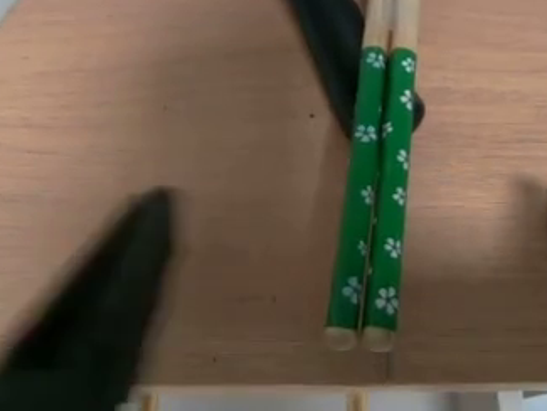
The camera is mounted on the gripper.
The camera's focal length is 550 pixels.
Operator: What depth does the camera see point <231, 4> at? (in centimetres) No need to be exact.
Robot: 18
Operator: Looking at this photo, what's the depth of point <249, 106>? (in centimetres) No need to be exact.
Robot: 16
Operator: From where this photo was taken, how far away is the counter at <164, 85>? (in centimetres) No need to be exact.
Robot: 17
Operator: Quick sanity check: point <150, 53> more than 40 centimeters out from the camera?
Robot: no
Operator: Distance from camera to point <253, 383>: does it exceed 22 centimeters?
Robot: no
